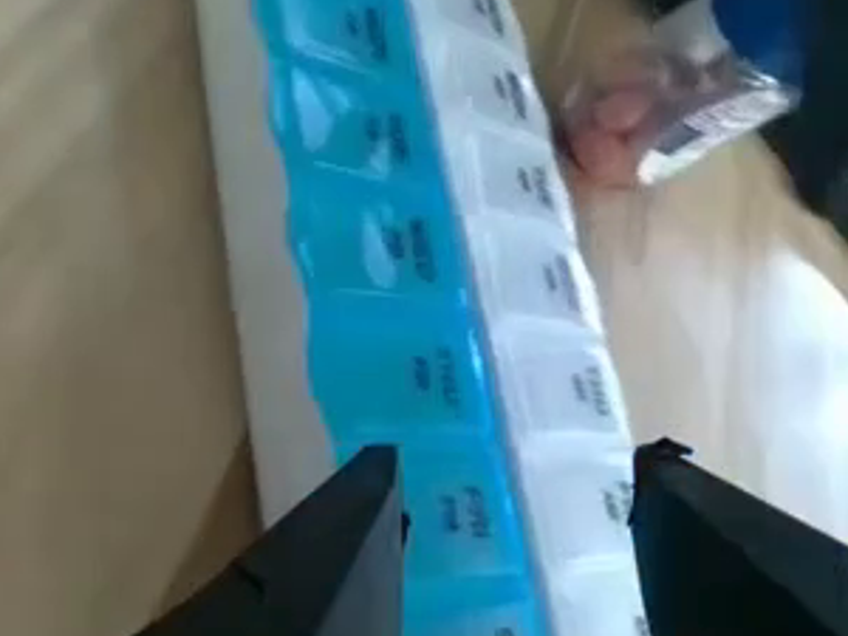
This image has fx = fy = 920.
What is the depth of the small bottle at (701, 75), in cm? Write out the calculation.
Real size ≈ 4.3 cm
Endpoints: (666, 19), (739, 133)
Size in the image = √((739 − 666)² + (133 − 19)²) = 135 px
Depth = focal length × real size ÷ size in the image = 920 × 4.3 ÷ 135 = 29.3 cm
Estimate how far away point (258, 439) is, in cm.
17.3
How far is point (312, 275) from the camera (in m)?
0.160
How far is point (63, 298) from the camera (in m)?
0.163
